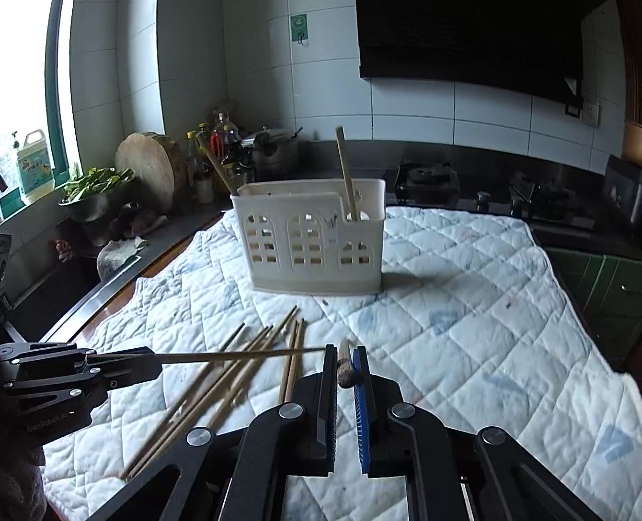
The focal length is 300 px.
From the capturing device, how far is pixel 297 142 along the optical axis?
1.103 metres

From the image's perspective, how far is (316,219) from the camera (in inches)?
13.75

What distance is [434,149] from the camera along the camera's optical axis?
1043 millimetres

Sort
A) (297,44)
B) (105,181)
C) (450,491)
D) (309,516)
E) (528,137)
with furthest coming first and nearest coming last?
(297,44)
(528,137)
(105,181)
(309,516)
(450,491)

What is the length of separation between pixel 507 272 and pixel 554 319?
121 mm

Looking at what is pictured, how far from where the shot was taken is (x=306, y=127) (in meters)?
1.173

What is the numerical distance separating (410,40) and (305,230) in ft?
3.098

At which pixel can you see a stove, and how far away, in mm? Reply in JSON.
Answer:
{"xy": [428, 180], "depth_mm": 859}

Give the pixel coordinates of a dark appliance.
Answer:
[639,199]

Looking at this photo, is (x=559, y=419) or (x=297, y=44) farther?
(x=297, y=44)

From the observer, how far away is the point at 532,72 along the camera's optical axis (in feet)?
2.330

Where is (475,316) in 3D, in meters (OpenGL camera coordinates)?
(0.195, -0.069, -0.333)

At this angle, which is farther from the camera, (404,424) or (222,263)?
(222,263)

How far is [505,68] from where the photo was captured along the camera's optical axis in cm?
74.7

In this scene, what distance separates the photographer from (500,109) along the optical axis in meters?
0.887

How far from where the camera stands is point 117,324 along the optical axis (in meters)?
0.376

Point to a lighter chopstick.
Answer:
(344,369)

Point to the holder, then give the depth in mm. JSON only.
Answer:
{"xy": [310, 241], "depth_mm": 366}

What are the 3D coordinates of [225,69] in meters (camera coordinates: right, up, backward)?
(-0.454, 0.890, -1.110)

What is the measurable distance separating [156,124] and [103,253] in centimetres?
51.8

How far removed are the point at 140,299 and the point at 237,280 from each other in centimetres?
18.0
